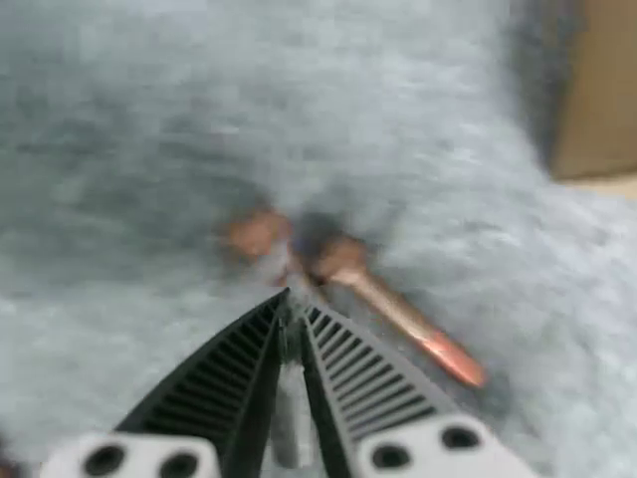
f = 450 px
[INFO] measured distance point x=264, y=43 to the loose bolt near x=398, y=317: 10 centimetres
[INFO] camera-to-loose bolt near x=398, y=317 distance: 15 centimetres
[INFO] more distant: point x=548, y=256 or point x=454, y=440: point x=548, y=256
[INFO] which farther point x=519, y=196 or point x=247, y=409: point x=519, y=196
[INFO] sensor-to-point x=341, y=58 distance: 15 centimetres
